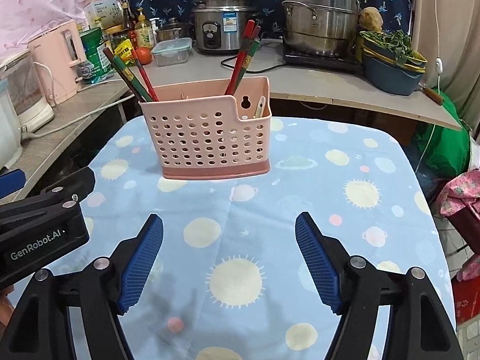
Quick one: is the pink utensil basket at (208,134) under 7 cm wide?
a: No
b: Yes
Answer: a: No
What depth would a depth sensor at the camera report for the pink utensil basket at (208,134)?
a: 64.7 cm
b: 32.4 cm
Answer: b: 32.4 cm
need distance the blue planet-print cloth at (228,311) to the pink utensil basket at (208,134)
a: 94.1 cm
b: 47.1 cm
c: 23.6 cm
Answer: c: 23.6 cm
